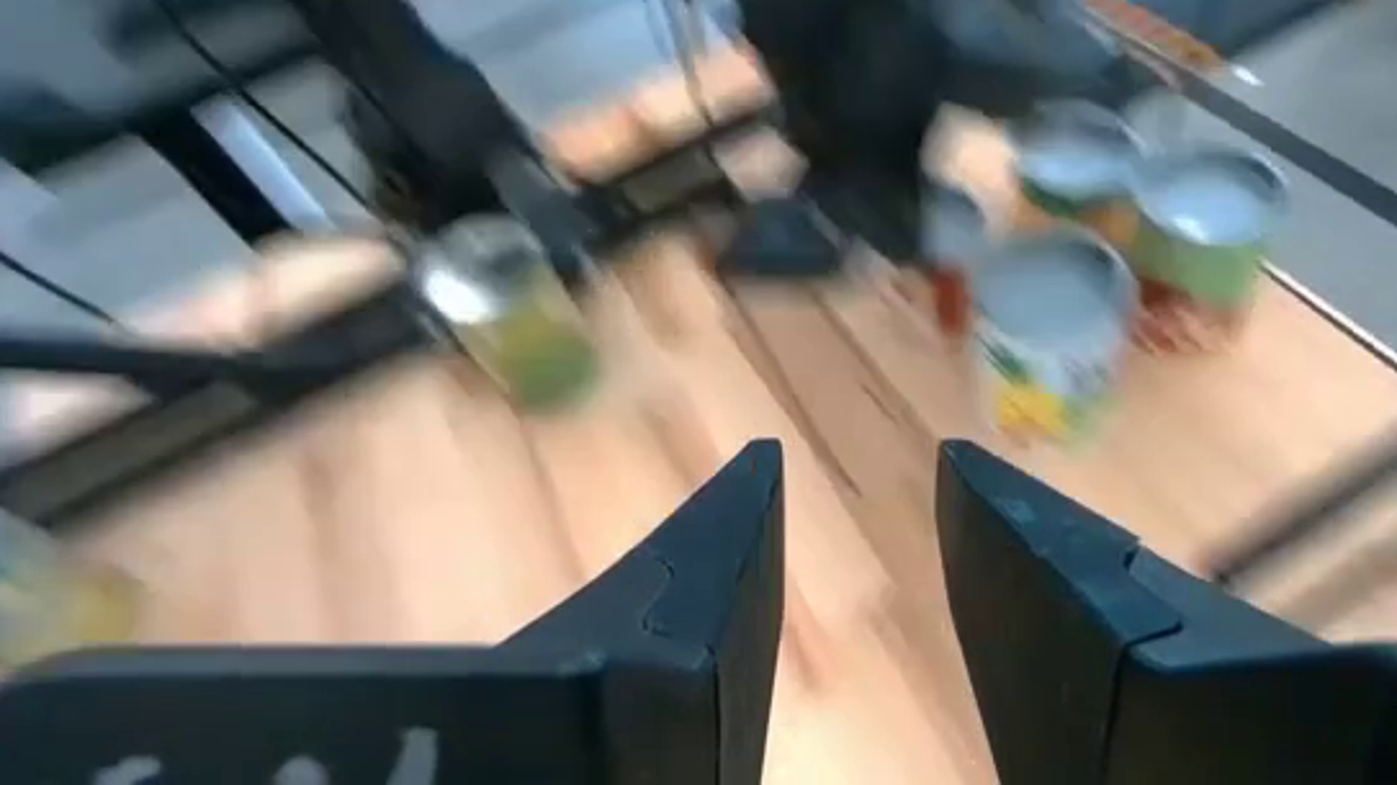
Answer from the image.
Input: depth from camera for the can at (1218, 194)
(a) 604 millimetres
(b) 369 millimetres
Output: (b) 369 millimetres
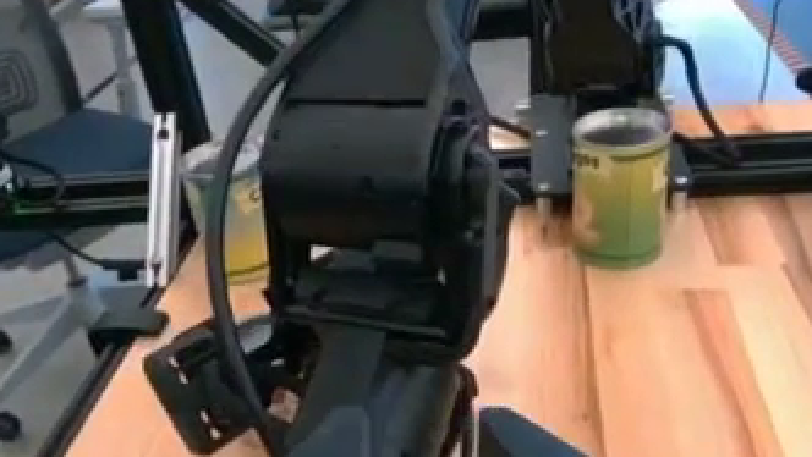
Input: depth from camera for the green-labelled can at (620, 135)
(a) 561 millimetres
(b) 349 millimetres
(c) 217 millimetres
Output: (a) 561 millimetres
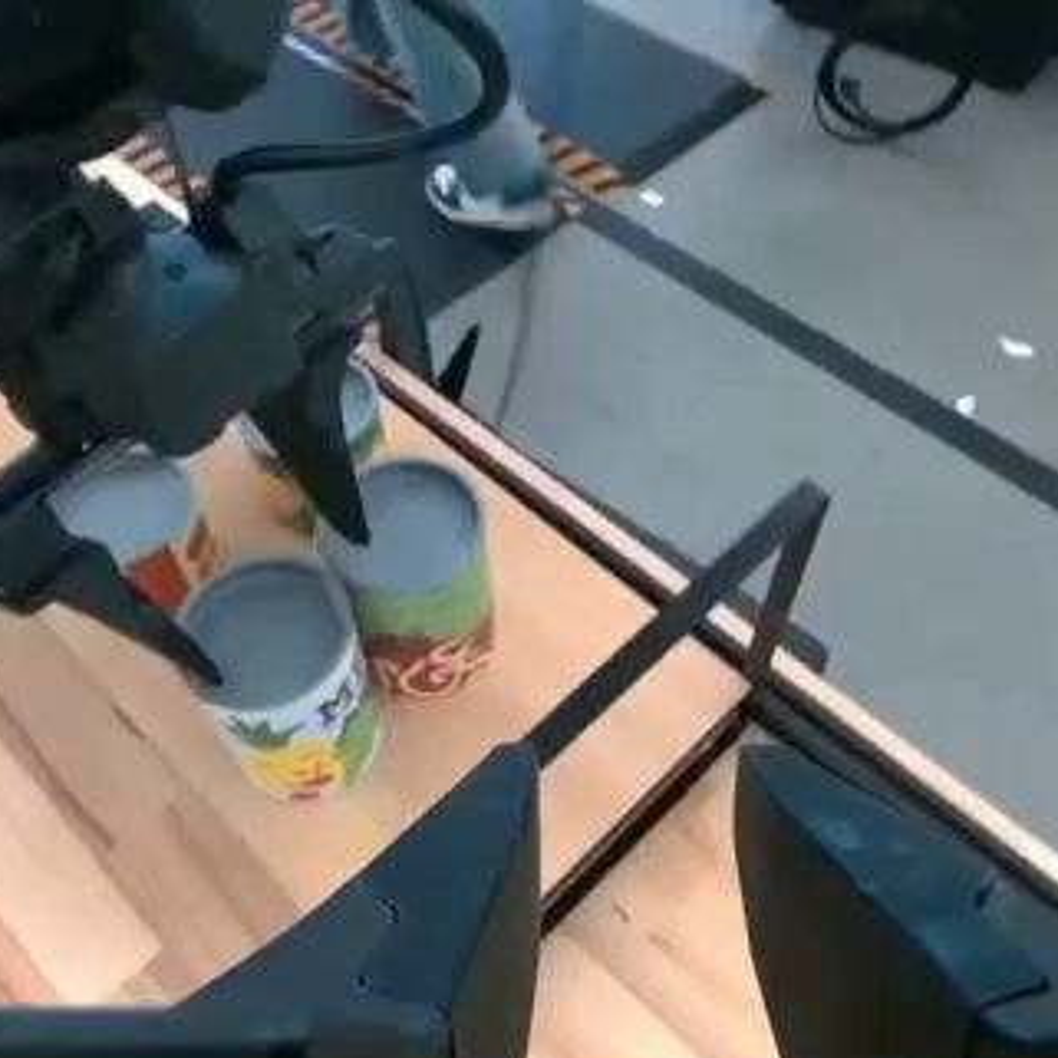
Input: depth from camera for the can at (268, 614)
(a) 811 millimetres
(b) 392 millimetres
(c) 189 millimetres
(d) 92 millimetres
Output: (b) 392 millimetres
